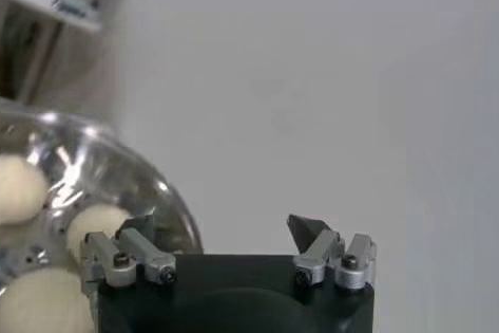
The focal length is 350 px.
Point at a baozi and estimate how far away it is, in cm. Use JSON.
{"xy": [4, 187], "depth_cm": 32.8}
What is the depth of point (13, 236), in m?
0.333
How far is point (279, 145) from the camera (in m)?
0.505
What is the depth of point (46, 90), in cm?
152.1
